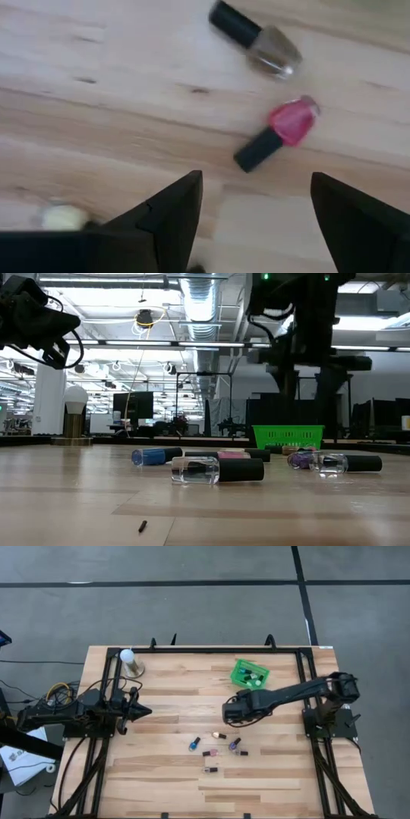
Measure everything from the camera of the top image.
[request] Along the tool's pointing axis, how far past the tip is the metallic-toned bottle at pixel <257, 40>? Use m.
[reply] 0.064 m or so.
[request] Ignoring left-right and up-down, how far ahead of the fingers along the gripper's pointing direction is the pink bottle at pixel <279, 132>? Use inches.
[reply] 1.9 in or so.
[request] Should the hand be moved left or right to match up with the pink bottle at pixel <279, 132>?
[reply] Right, judging by the image.
